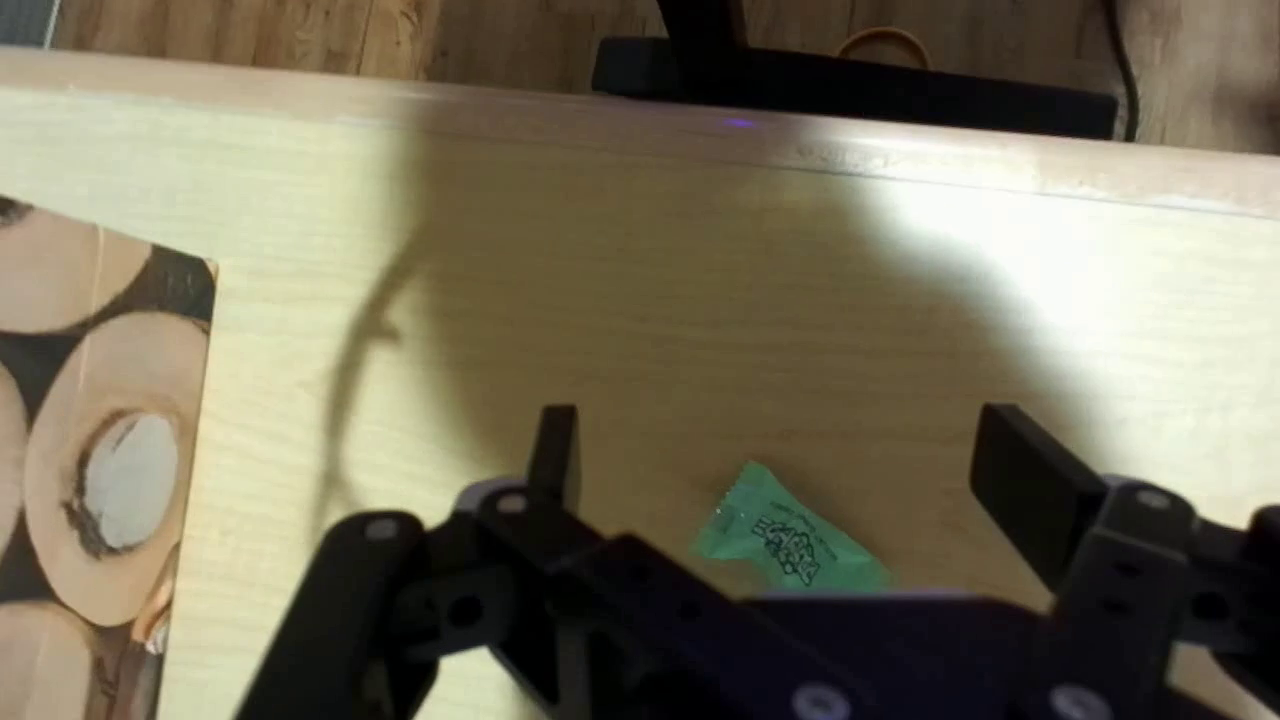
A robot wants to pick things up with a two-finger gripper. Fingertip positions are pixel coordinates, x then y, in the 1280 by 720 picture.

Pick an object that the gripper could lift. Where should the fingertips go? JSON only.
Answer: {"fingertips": [[723, 602], [830, 470]]}

